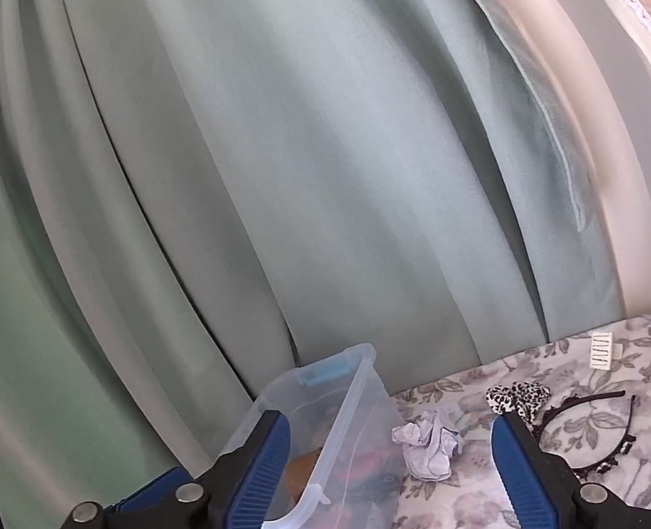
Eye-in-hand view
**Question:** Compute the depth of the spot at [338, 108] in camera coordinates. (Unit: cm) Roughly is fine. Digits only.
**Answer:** 46

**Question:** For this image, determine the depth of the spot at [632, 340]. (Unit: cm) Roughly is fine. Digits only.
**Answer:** 40

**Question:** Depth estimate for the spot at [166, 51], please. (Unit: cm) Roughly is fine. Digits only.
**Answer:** 48

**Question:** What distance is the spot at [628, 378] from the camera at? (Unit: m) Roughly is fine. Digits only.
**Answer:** 0.36

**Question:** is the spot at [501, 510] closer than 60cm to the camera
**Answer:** yes

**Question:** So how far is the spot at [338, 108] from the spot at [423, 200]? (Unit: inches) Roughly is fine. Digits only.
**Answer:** 6

